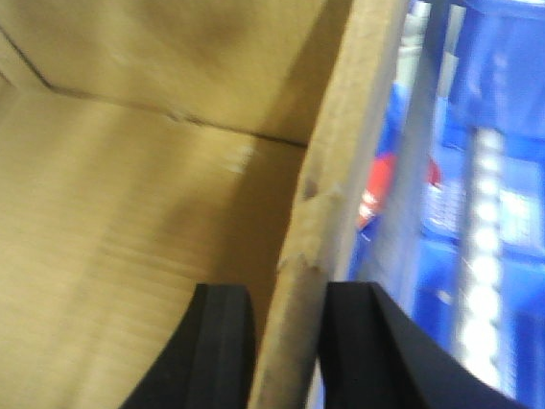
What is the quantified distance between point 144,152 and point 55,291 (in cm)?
10.9

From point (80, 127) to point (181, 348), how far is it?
1.025 feet

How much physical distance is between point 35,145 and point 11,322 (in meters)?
0.130

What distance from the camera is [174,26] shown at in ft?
0.901

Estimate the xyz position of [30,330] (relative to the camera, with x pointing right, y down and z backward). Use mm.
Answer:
(-145, 75, -293)

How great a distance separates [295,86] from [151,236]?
5.24 inches

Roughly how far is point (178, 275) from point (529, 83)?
0.406m

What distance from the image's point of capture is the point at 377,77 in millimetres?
125

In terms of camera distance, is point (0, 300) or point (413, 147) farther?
point (413, 147)

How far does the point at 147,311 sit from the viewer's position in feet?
0.954

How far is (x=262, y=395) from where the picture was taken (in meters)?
0.094

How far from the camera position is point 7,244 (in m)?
0.320

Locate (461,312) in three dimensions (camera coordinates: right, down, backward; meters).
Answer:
(0.167, 0.095, -0.423)

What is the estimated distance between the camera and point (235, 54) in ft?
0.906

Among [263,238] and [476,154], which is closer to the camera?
[263,238]

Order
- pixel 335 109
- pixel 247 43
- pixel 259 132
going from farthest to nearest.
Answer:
pixel 259 132 → pixel 247 43 → pixel 335 109

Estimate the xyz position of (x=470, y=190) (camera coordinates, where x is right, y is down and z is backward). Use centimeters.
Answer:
(21.1, -1.5, -50.5)

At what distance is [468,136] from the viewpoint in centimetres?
55.4

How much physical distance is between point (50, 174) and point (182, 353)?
0.297m

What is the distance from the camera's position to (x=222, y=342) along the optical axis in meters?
0.087

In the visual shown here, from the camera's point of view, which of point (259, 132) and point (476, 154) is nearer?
point (259, 132)

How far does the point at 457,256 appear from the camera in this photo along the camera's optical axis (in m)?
0.460

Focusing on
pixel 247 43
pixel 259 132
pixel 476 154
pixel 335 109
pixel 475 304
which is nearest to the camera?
pixel 335 109
